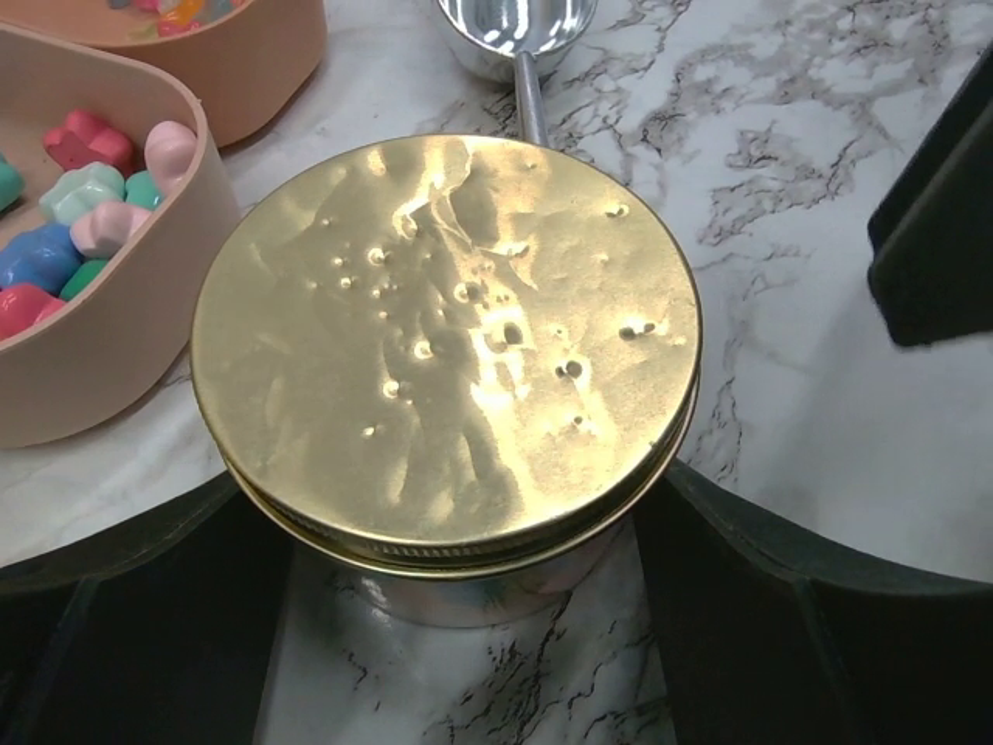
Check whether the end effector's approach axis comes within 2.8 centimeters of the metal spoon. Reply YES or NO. NO.
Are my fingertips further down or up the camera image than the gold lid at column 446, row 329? Down.
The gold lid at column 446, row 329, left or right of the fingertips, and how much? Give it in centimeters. 0.2 left
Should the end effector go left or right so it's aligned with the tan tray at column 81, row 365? left
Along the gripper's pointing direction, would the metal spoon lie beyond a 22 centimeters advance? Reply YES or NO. NO.
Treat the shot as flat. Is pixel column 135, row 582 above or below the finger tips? Below.
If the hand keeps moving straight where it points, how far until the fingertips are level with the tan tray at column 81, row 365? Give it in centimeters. 0.5
